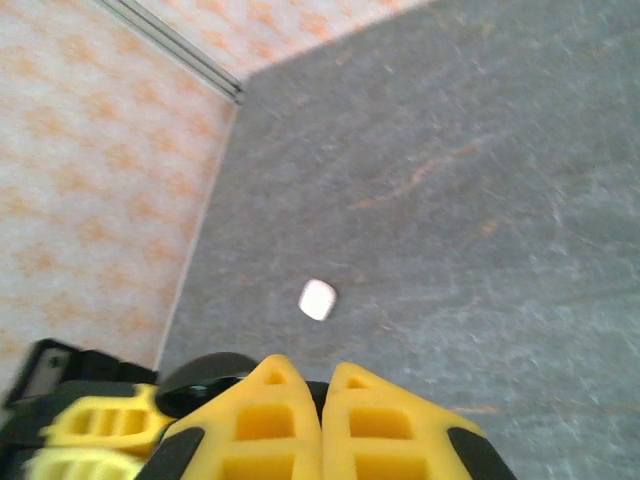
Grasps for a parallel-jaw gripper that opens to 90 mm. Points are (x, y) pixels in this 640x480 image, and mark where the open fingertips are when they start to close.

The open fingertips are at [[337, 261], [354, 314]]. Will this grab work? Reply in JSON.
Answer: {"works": false, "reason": "misses"}

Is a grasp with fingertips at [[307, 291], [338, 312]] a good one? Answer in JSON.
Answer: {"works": true}

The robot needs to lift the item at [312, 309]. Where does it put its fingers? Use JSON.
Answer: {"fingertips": [[295, 306], [350, 295]]}

